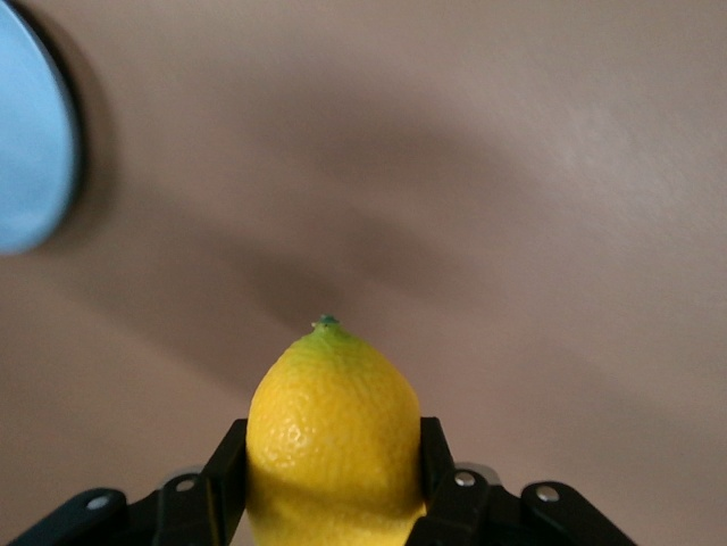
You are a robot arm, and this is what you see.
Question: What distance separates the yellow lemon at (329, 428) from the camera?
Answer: Maybe 12 cm.

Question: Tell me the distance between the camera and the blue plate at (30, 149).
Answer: About 33 cm from the camera.

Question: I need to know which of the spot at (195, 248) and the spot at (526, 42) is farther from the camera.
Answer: The farther one is the spot at (195, 248).

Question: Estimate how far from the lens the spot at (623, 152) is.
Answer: The depth is 24 cm.

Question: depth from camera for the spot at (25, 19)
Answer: Approximately 31 cm.

